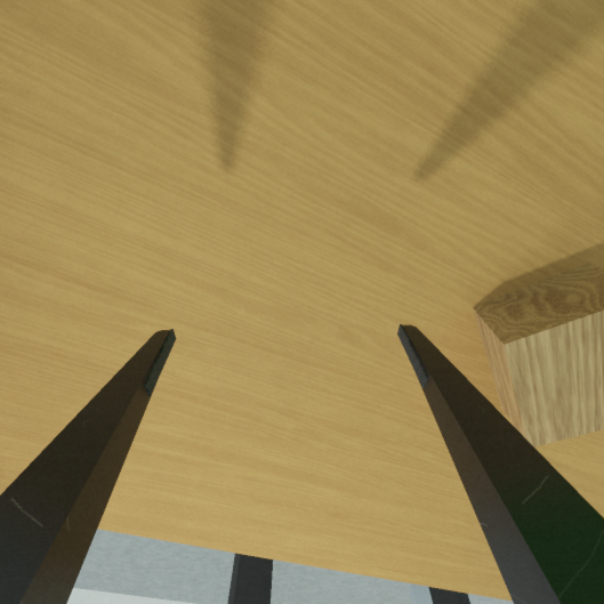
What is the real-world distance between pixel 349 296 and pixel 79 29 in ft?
0.475

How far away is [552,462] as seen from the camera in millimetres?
247

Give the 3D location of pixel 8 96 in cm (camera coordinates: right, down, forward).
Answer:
(-10.8, -7.5, 10.8)

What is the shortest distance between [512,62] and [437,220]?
0.190 ft

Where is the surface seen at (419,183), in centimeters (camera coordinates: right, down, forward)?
(4.9, -5.0, 12.5)

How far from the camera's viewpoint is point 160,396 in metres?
0.201

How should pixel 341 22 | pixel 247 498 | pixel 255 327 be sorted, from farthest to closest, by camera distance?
1. pixel 247 498
2. pixel 255 327
3. pixel 341 22

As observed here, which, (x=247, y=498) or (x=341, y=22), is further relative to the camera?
(x=247, y=498)

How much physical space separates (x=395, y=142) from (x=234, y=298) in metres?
0.103

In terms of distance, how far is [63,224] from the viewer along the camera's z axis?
135mm

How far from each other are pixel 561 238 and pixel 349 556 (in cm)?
39.9

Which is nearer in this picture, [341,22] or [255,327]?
[341,22]

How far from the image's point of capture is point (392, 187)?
0.126 m

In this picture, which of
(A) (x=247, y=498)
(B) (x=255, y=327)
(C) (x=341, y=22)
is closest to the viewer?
(C) (x=341, y=22)

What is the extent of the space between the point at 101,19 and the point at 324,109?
7.9 cm

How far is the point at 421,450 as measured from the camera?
23.7cm

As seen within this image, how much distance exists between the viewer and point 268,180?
0.409 ft

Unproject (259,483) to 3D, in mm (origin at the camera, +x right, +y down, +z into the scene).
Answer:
(-37, 157, 265)

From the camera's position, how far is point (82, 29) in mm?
97

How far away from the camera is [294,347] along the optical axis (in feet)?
0.580

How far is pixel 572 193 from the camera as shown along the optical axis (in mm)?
128

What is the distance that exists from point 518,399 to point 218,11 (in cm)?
21.0
